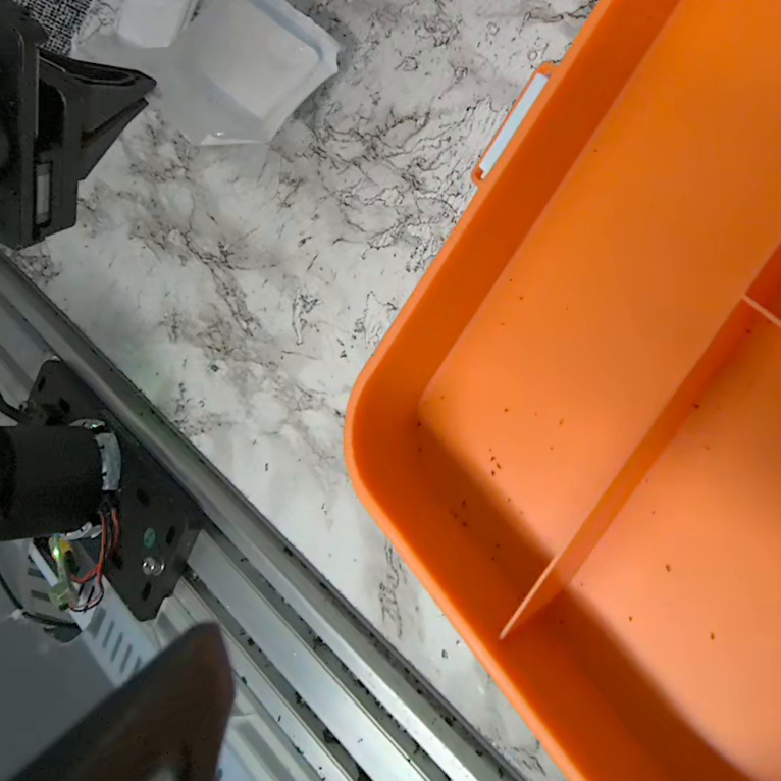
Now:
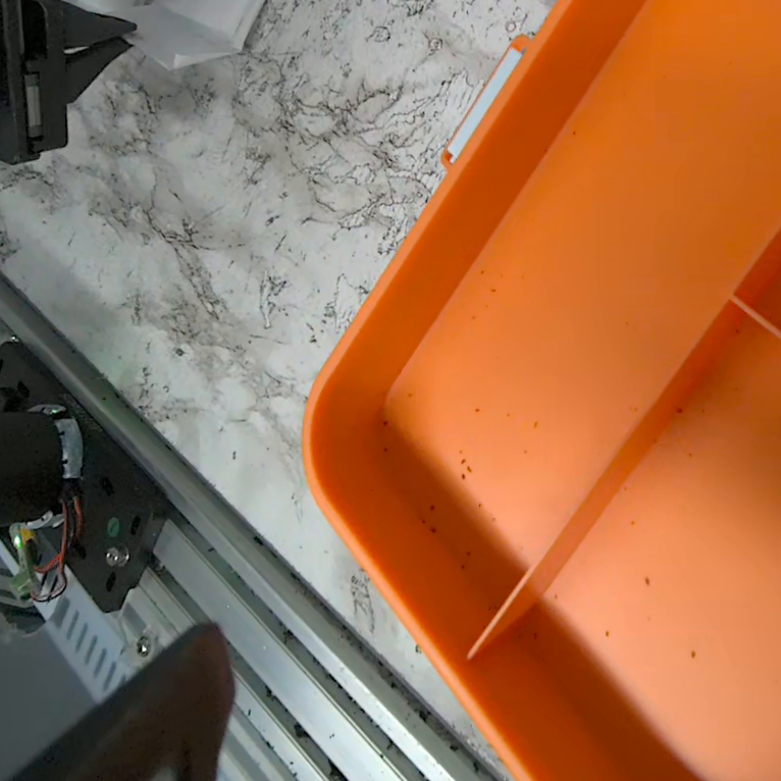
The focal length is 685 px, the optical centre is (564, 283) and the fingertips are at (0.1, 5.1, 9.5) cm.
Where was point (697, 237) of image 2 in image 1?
[711, 244]
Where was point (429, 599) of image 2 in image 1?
[462, 587]
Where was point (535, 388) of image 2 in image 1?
[560, 389]
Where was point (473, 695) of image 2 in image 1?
[506, 675]
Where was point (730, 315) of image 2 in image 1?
[742, 314]
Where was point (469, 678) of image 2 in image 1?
[501, 658]
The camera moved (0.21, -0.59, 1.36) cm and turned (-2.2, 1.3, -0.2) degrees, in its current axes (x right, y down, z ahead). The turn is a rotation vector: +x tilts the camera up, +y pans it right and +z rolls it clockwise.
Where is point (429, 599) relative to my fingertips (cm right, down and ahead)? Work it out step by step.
Match in image 1: (462, 587)
Lens distortion: small
Without the rotation = (462, 587) rotated by (2.2, -1.3, 0.2) degrees = (447, 557)
Shift in y = 557 − 599 = -42 px
Pixels from centre = 557 − 283 = 274 px
Depth = (focal length × move down − pixels from centre × move ahead) ÷ shift = (685 × (-0.59) − 274 × 1.36) ÷ (-42) = (-404.15 − 372.64) ÷ (-42) = -776.79 ÷ (-42) = 18.5 cm
Right of the camera ≈ -3.6 cm
Down from the camera ≈ 8.0 cm
From the fingertips = (right, down, depth) − fingertips = (-3.6, 8.0, 18.5) − (0.1, 5.1, 9.5) = (-3.7, 2.9, 9.0) cm
Would the fingertips close on that exact spot? no
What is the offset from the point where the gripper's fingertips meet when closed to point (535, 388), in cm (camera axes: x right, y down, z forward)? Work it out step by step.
Match in image 1: (560, 389)
Lens distortion: small
Without the rotation = (560, 389) rotated by (2.2, -1.3, 0.2) degrees = (544, 362)
Shift in y = 362 − 388 = -26 px
Pixels from centre = 362 − 283 = 79 px
Depth = (focal length × move down − pixels from centre × move ahead) ÷ shift = (685 × (-0.59) − 79 × 1.36) ÷ (-26) = (-404.15 − 107.44) ÷ (-26) = -511.59 ÷ (-26) = 19.7 cm
Right of the camera ≈ -0.8 cm
Down from the camera ≈ 2.8 cm
From the fingertips = (right, down, depth) − fingertips = (-0.8, 2.8, 19.7) − (0.1, 5.1, 9.5) = (-0.9, -2.3, 10.2) cm
Would the fingertips close on that exact spot? no
